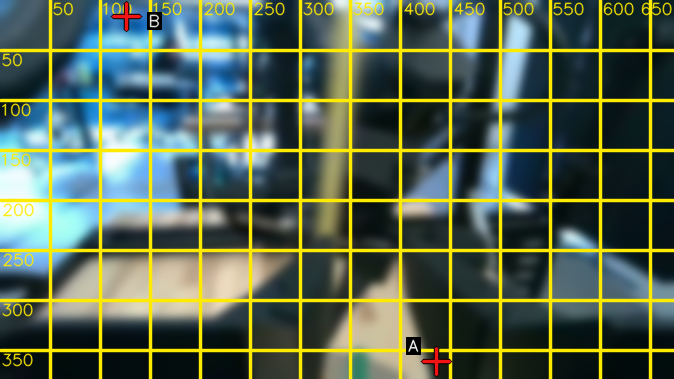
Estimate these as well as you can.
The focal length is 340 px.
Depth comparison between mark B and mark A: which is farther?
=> mark B
